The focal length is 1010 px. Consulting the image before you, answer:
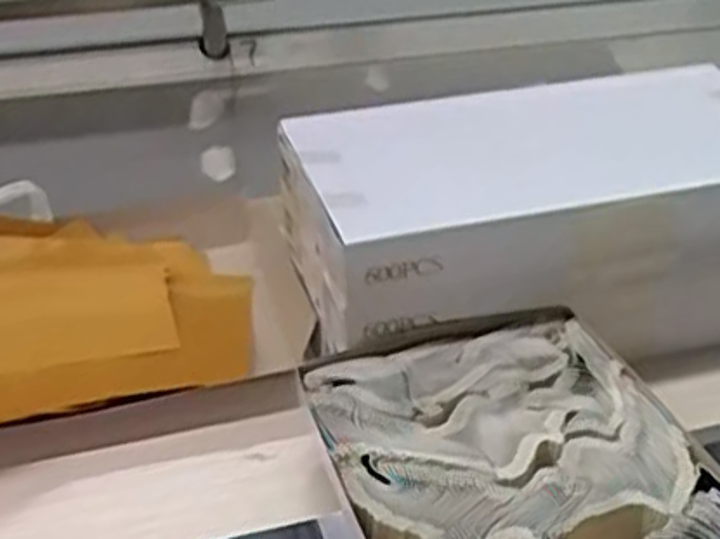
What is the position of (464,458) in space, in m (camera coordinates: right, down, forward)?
(0.049, 0.088, 0.469)

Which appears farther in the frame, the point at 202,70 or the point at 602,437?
the point at 202,70

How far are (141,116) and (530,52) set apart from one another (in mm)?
476

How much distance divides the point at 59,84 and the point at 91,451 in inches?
24.42

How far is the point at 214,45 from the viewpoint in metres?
1.169

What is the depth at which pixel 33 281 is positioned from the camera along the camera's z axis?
24.54 inches

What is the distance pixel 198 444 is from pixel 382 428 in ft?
0.408

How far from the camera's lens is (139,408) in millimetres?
556

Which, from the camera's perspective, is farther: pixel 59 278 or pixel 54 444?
pixel 59 278

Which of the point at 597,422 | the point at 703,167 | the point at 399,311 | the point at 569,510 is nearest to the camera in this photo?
the point at 569,510

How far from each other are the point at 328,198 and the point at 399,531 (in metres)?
0.195

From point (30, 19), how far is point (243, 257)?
475 mm

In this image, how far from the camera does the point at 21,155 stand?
3.399 ft

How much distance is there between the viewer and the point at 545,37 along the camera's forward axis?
1.230 m

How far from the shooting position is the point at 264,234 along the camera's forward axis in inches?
29.02

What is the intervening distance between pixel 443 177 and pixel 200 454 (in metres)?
0.206

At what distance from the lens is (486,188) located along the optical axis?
57.1 centimetres

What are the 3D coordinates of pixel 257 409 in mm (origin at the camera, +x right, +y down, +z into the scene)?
(-59, 81, 578)

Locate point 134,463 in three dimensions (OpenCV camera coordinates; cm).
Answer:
(-12.2, 10.5, 54.5)

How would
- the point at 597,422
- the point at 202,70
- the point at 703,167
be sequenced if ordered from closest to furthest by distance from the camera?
1. the point at 597,422
2. the point at 703,167
3. the point at 202,70

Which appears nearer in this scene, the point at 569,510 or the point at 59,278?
the point at 569,510

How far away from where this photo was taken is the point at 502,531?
1.408ft

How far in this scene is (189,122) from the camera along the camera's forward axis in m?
1.084
